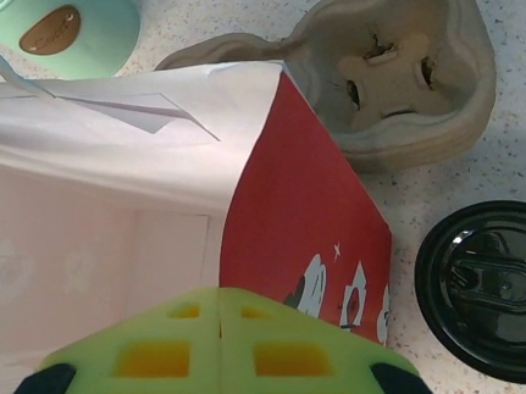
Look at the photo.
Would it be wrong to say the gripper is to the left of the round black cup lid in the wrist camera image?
No
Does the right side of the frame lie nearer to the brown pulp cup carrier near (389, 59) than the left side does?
Yes
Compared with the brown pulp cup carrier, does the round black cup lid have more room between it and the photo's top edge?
Yes
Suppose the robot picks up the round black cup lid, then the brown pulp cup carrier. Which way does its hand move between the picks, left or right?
Left
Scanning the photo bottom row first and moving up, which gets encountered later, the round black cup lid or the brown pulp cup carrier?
The brown pulp cup carrier
